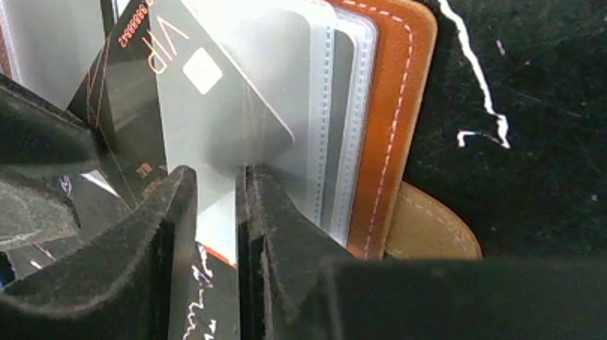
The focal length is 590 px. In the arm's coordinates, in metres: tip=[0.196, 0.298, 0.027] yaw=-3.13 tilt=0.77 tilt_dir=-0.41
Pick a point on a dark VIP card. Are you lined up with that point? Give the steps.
Dark VIP card: pixel (168, 102)
Spot straight below the gripper: (236, 160)
Offset right in the image ≈ -0.024 m
Offset up in the image ≈ 0.008 m
Image right, in the arm's axes = (cos(yaw), sin(yaw)) = (cos(-3.13), sin(-3.13)) = (-1.000, -0.012)
Image up, in the arm's axes = (-sin(yaw), cos(yaw)) = (0.012, -1.000)
Move = offset right * image right + offset up * image up = -0.024 * (-1.000, -0.012) + 0.008 * (0.012, -1.000) = (0.024, -0.008) m
New position = tip + move = (0.196, 0.298) + (0.024, -0.008) = (0.220, 0.290) m
Length of the move = sqrt(0.024^2 + (-0.008)^2) = 0.025 m
Lined up (within 0.02 m)? 0.025 >= 0.02, so no
